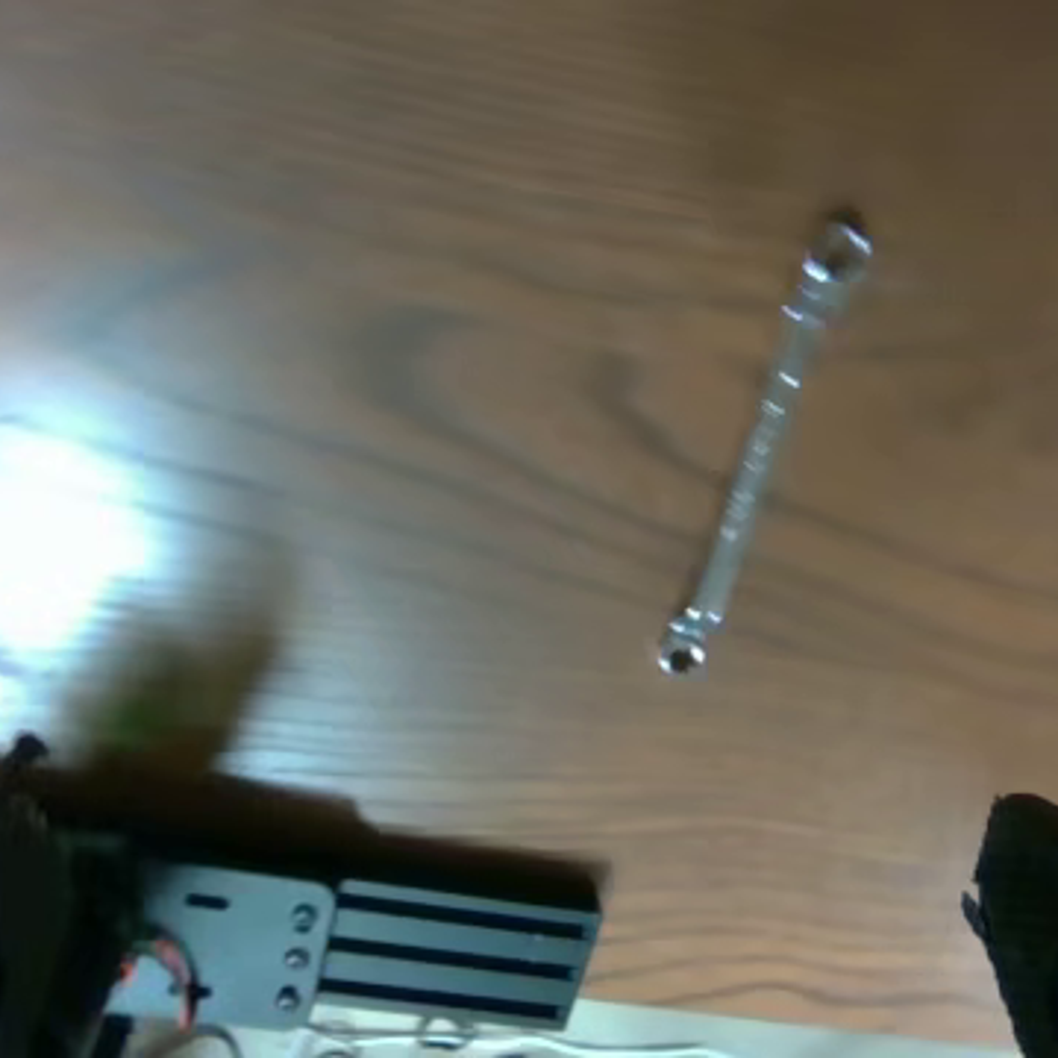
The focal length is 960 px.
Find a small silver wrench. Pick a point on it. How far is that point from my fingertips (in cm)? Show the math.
Where the fingertips would meet: at (509, 875), depth ~ 9.5 cm
Small silver wrench: at (844, 251), depth ~ 31.5 cm
Ahead = object depth - fingertip depth = 31.5 - 9.5 = 22.0 cm
Right of the fingertips ~ 11.1 cm
Down from the fingertips ~ -12.5 cm
Distance = sqrt(ahead**2 + right**2 + down**2) = sqrt(22.0**2 + 11.1**2 + (-12.5)**2) = 27.6 cm
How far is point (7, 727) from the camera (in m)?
0.340
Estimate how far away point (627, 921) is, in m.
0.394
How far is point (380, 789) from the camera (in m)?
0.363
